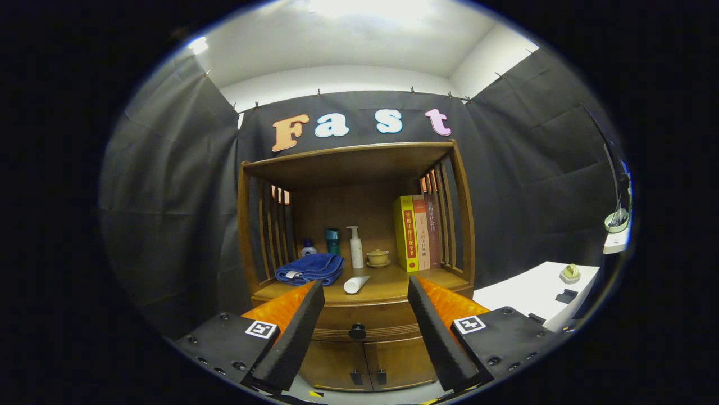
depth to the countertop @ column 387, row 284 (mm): 489
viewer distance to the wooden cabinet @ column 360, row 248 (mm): 755
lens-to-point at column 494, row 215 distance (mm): 1178
